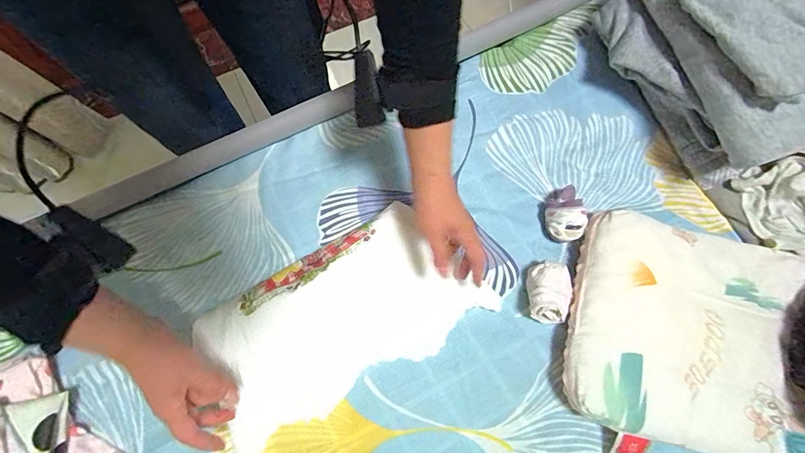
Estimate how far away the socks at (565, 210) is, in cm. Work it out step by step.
Edges: (566, 185), (566, 242)
Physical span ≈ 7.8 cm
Span in the image = 242 - 185 = 57 px
Focal length ≈ 380 px
Distance = focal length * physical span / span in the image = 380 * 7.8 / 57 = 52.0 cm
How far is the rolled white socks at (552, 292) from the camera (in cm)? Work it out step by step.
Edges: (549, 261), (549, 324)
Physical span ≈ 8.1 cm
Span in the image = 324 - 261 = 63 px
Distance = focal length * physical span / span in the image = 380 * 8.1 / 63 = 48.9 cm
